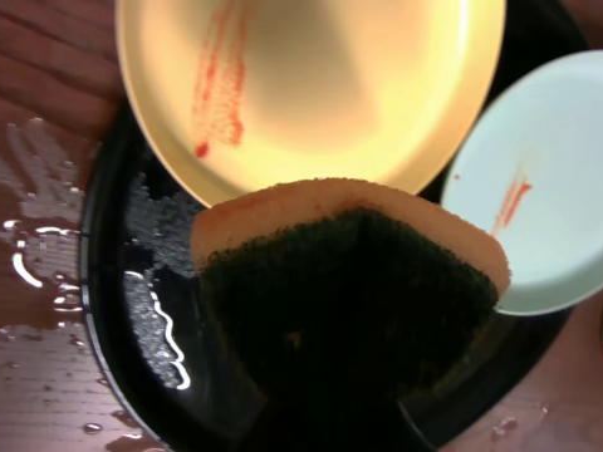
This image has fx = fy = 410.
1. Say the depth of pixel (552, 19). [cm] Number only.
23.7
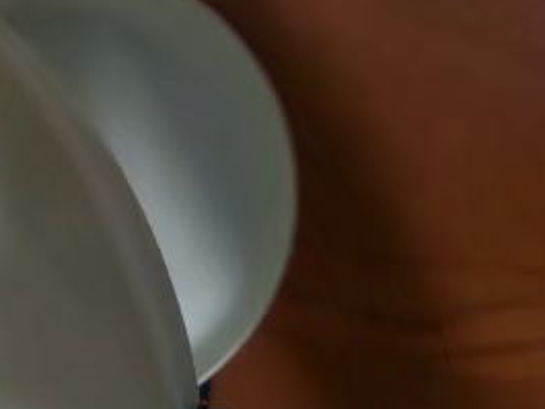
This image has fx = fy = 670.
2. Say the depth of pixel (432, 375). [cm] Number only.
37.2
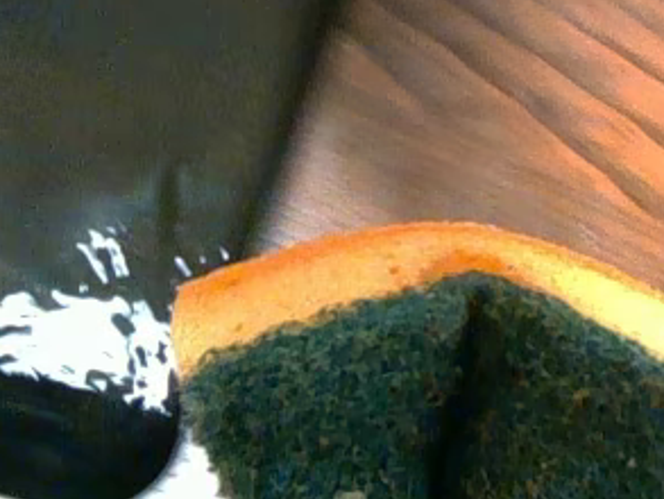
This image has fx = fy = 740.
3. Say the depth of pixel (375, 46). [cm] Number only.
21.6
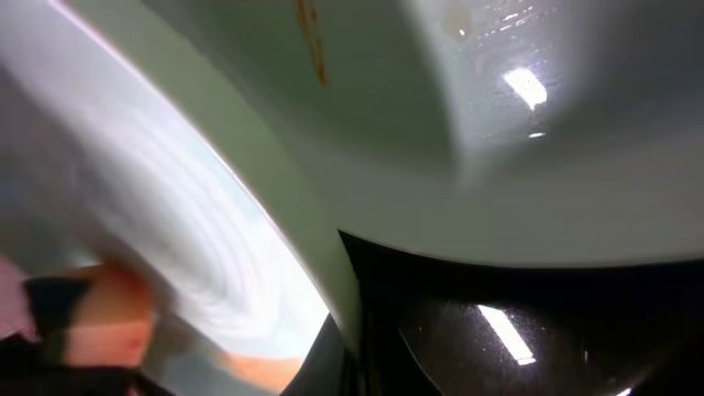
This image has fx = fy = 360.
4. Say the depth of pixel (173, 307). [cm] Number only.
15.0
